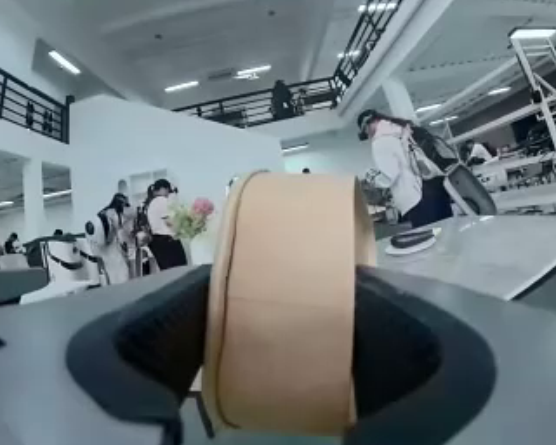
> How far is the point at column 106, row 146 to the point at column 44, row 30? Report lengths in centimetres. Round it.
Close to 274 cm.
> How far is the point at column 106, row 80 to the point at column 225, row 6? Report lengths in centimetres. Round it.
Close to 322 cm.
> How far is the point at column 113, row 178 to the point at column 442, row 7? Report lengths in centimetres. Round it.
Close to 491 cm.
